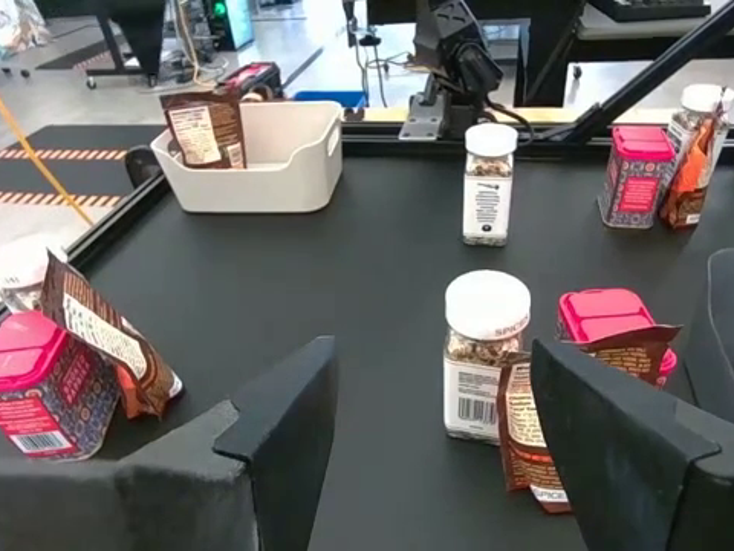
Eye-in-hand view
Which side of the white lid at (487, 305) do I put my fingers on to slide it farther from the gripper, right or left, in the camera view?
left
If you push the white lid at (487, 305) sideways from its left side, as seen from the camera, does it move toward the gripper or away from the gripper?
away from the gripper
With scissors working down from the picture's top, which of the brown packet at (525, 436) or the white lid at (487, 305) do they reach first?
the white lid
